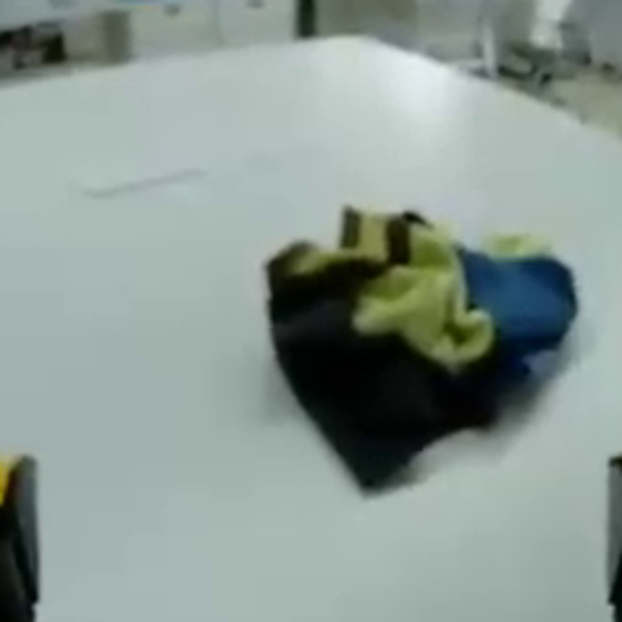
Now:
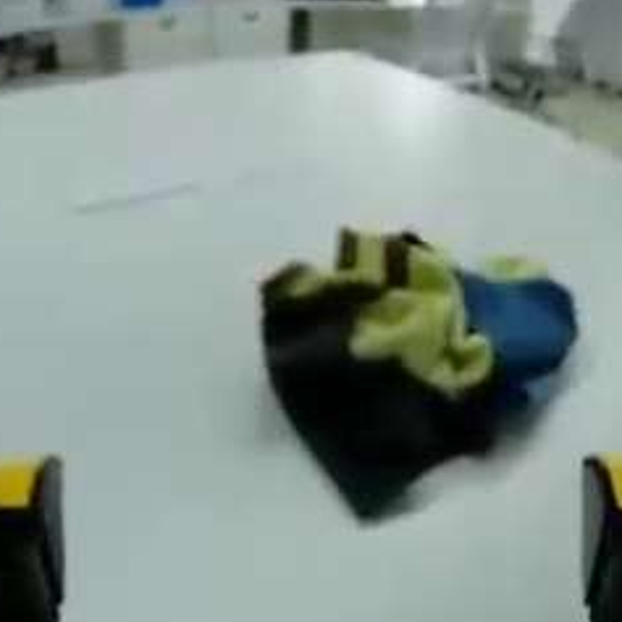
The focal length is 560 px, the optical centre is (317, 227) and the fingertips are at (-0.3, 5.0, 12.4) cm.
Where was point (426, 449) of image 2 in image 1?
[429, 423]
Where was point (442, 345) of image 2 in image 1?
[443, 320]
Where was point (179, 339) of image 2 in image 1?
[183, 324]
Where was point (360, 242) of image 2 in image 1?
[363, 221]
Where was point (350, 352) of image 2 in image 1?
[353, 328]
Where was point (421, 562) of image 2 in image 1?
[424, 538]
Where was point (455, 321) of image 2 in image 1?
[456, 297]
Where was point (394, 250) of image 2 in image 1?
[396, 228]
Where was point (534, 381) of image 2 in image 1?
[534, 356]
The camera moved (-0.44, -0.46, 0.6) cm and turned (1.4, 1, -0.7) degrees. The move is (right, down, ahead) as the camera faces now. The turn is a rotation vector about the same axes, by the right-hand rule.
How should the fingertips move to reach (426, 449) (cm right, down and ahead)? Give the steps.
Match in image 1: (429, 423)
Lens distortion: too large to triangulate
Depth: about 27.2 cm
Right of the camera: about 5.7 cm
Down from the camera: about 11.6 cm
From the fingertips = (right, down, depth) - fingertips = (5.7, 11.6, 27.2) - (-0.3, 5.0, 12.4) = (6.0, 6.6, 14.8) cm
If I closed now, would that point be between the fingertips? no
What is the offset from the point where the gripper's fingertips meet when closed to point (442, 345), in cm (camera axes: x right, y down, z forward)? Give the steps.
Match in image 1: (443, 320)
Lens distortion: small
With the camera's turn undone = (443, 320) rotated by (-1.4, -1, 0.7) degrees = (432, 335)
Parallax in x = 432 - 442 = -10 px
Pixels from centre = 432 - 317 = 115 px
Depth = (focal length * move right - pixels from centre * move ahead) / parallax = (560 * (-0.44) - 115 * 0.6) / (-10) = (-246.4 - 69) / (-10) = -315.4 / (-10) = 31.5 cm
Right of the camera: about 7.2 cm
Down from the camera: about 6.8 cm
From the fingertips = (right, down, depth) - fingertips = (7.2, 6.8, 31.5) - (-0.3, 5.0, 12.4) = (7.5, 1.8, 19.1) cm
If I closed now, would that point be between the fingertips? no
